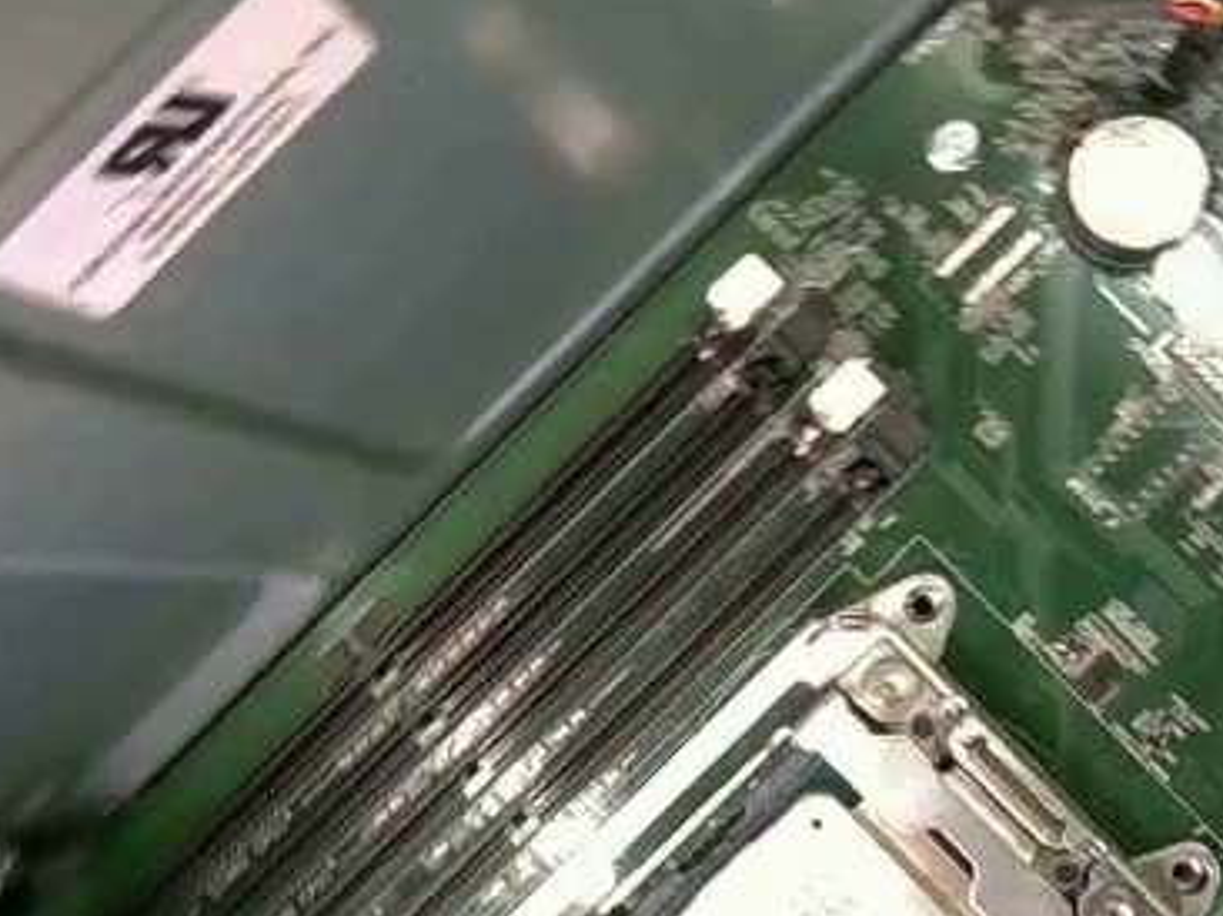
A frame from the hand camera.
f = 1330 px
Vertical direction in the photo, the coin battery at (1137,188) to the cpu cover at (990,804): down.
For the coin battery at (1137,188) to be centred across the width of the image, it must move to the left.
